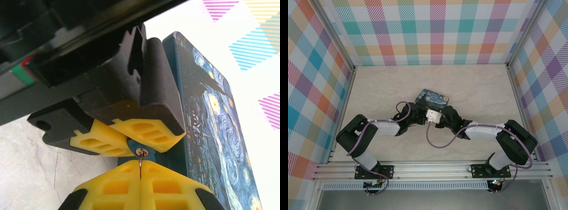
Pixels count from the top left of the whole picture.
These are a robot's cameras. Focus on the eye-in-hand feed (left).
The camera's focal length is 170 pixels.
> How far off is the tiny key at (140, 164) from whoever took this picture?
0.086 meters
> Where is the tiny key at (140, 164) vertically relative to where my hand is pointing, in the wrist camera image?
0.008 meters up
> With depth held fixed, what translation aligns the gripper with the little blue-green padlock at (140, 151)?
0.000 meters to the right and 0.004 meters up
